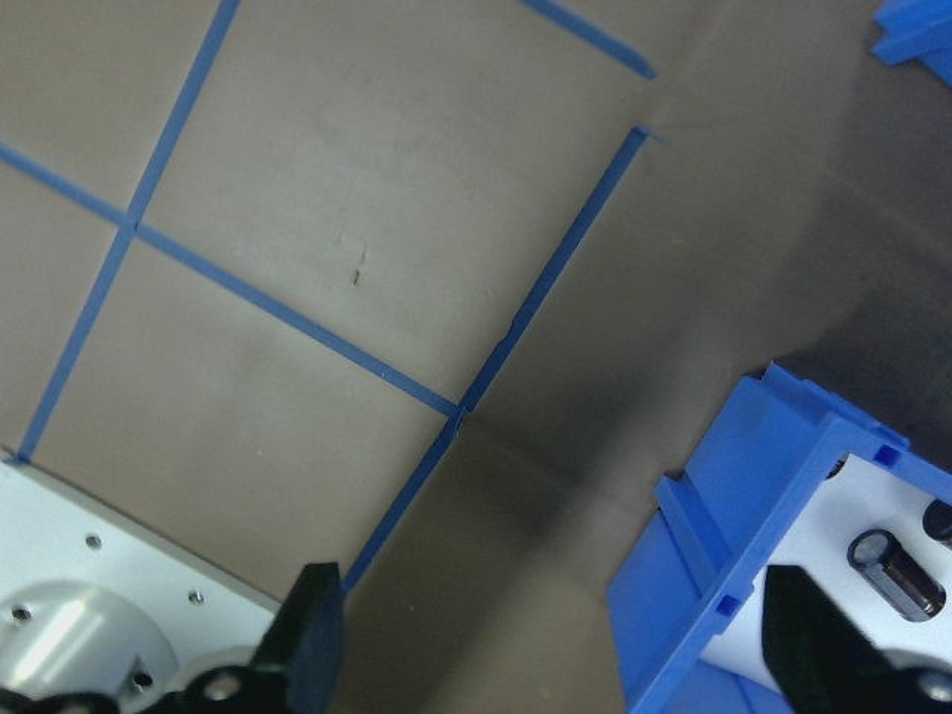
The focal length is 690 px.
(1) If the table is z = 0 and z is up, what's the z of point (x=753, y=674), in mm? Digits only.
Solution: 27
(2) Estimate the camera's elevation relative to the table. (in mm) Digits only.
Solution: 424
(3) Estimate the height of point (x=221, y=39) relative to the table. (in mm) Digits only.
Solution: 0
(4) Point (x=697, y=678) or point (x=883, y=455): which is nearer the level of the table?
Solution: point (x=697, y=678)
